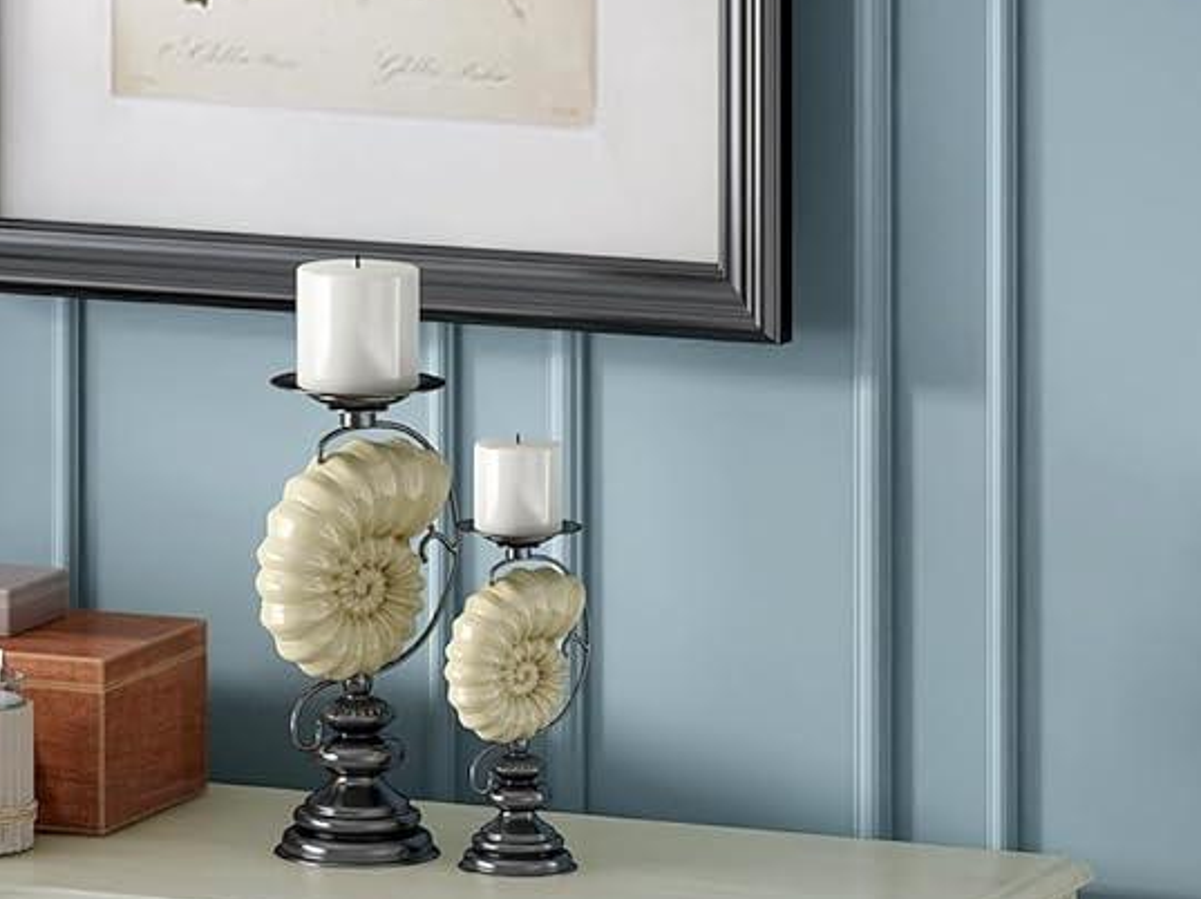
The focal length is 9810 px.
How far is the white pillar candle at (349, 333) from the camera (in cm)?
493.8
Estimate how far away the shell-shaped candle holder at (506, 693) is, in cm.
497.0
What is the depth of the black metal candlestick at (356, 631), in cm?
500.2
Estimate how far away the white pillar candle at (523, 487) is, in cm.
495.0
